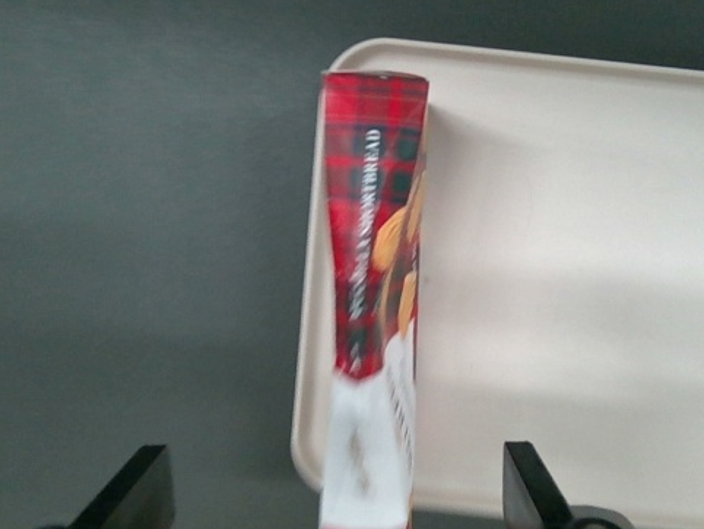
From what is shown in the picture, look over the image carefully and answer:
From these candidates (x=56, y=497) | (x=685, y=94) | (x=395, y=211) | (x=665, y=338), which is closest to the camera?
(x=395, y=211)

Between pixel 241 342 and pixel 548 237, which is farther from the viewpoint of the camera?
pixel 241 342

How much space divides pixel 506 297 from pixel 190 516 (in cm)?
23.7

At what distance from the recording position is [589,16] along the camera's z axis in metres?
0.29

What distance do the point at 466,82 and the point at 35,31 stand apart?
0.24 m

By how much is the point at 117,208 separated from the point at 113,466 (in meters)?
0.16

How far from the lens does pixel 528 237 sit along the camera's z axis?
12.34 inches

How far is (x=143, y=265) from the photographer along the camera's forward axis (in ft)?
1.10

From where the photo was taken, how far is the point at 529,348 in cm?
32.2

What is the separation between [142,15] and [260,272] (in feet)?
0.51

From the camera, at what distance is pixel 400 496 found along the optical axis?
237mm

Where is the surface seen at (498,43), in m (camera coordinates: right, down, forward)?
(0.079, -0.119, 0.300)

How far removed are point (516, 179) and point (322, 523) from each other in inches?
7.89

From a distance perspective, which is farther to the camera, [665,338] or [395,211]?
[665,338]

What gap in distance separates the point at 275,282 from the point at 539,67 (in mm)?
188

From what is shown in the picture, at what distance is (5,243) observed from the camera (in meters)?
0.34

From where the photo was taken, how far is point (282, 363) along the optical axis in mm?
337

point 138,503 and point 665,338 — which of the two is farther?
point 665,338

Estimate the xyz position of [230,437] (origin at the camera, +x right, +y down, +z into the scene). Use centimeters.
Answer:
(-7.4, 10.5, 34.7)

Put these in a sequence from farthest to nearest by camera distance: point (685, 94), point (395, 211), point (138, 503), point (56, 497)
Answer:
1. point (56, 497)
2. point (685, 94)
3. point (395, 211)
4. point (138, 503)

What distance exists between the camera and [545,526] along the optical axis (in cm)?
11.0

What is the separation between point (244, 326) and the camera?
335mm

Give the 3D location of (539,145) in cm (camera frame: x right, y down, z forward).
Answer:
(10.3, -6.5, 30.6)
